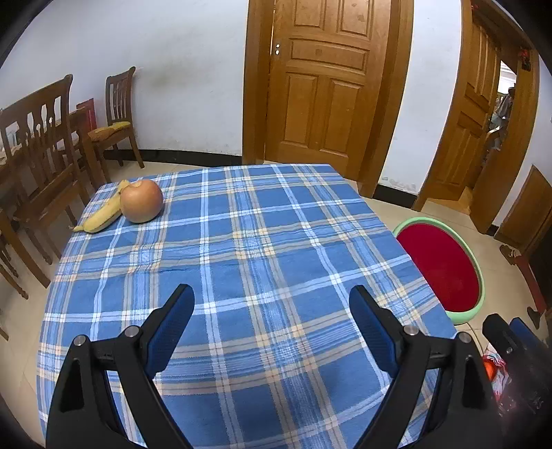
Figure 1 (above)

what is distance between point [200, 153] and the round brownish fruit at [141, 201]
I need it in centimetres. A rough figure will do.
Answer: 141
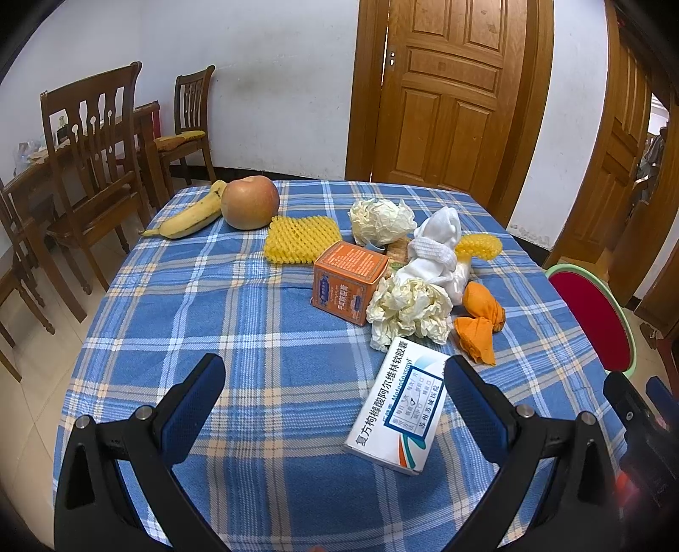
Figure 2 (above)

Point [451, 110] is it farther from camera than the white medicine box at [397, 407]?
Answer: Yes
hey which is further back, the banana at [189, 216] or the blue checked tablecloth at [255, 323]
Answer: banana
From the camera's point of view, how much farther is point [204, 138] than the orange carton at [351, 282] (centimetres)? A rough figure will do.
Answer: 118
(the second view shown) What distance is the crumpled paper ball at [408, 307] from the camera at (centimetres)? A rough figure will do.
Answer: 18
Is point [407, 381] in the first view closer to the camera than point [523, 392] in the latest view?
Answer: Yes
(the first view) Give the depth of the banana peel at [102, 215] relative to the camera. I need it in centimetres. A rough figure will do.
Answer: 26
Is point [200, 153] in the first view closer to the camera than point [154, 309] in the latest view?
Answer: No
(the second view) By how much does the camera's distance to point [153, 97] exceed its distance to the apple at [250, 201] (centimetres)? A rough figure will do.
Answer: 102
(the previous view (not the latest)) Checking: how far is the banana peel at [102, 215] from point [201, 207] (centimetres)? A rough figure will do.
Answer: 18
